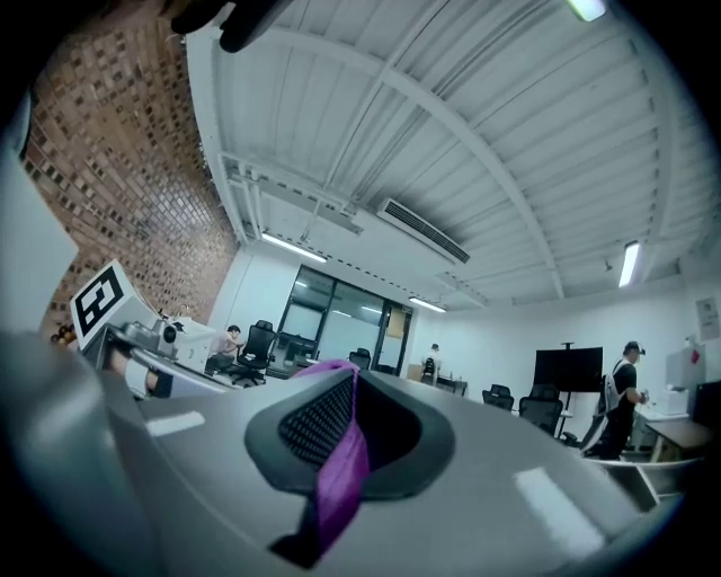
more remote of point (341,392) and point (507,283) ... point (507,283)
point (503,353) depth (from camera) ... 2.7 meters
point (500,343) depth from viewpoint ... 2.8 meters
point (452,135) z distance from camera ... 1.3 meters
